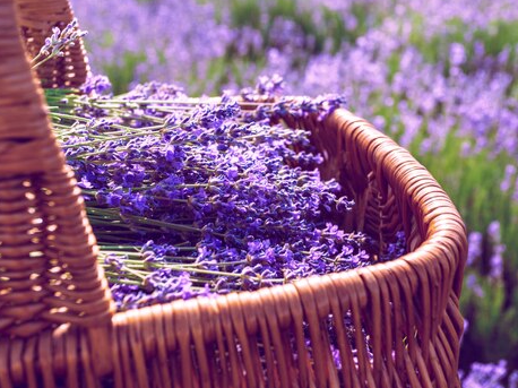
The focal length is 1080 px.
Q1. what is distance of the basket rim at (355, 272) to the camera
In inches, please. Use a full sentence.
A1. The camera is separated from the basket rim at (355, 272) by 25.0 in.

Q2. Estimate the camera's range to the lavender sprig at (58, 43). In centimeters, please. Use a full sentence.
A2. The lavender sprig at (58, 43) is at a depth of 75.0 cm.

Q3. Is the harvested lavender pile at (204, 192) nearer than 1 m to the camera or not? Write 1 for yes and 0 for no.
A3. 1

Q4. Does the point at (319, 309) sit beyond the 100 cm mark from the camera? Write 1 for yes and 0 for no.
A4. 0

